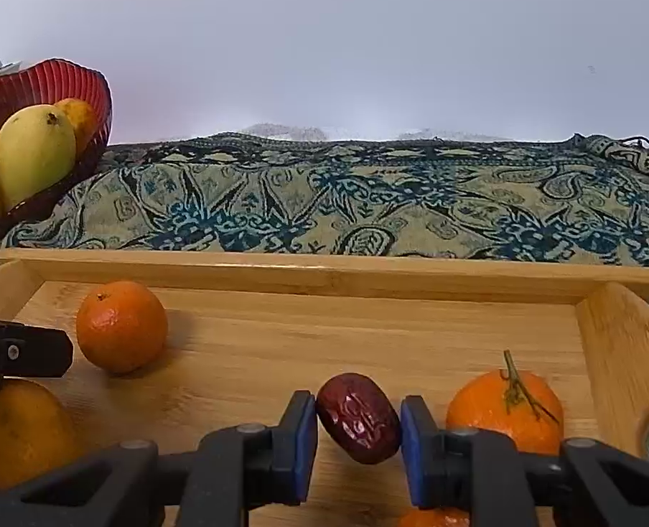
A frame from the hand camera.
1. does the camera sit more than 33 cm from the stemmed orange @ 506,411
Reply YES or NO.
NO.
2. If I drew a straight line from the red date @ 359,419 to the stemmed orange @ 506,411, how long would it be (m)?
Around 0.048 m.
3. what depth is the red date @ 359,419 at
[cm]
Around 13.7 cm.
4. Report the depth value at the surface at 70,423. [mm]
Around 167 mm.
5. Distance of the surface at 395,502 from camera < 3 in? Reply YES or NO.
NO.
